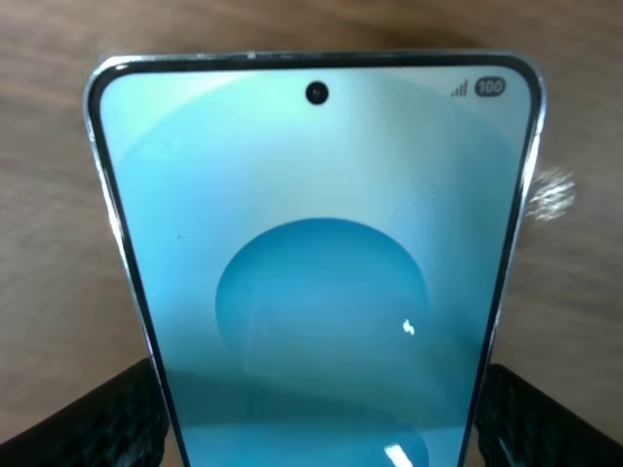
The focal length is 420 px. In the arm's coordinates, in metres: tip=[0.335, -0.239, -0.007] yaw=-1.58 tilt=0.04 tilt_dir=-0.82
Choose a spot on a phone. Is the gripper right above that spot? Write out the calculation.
Phone: pixel (317, 174)
Where the gripper would land: (323, 384)
Offset right in the image ≈ -0.001 m
Offset up in the image ≈ 0.052 m
Image right, in the arm's axes = (cos(yaw), sin(yaw)) = (cos(-1.58), sin(-1.58)) = (-0.009, -1.000)
Image up, in the arm's axes = (-sin(yaw), cos(yaw)) = (1.000, -0.009)
Move = offset right × image right + offset up × image up = -0.001 × (-0.009, -1.000) + 0.052 × (1.000, -0.009) = (0.052, 0.001) m
Goal = tip + move = (0.335, -0.239) + (0.052, 0.001) = (0.387, -0.238) m
Distance to move = √(0.052² + 0.001²) = 0.052 m
Lined up (within 0.02 m)? 0.052 ≥ 0.02, so no
